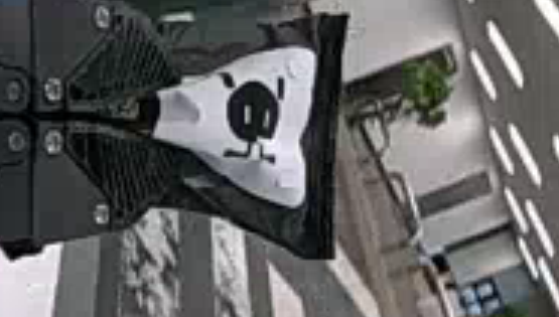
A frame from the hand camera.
the point at (542, 315)/the point at (128, 243) farther from lens:
the point at (542, 315)
the point at (454, 215) ↔ the point at (442, 233) distance:
0.26m
true distance the point at (128, 243) to the point at (382, 13):
5.91m
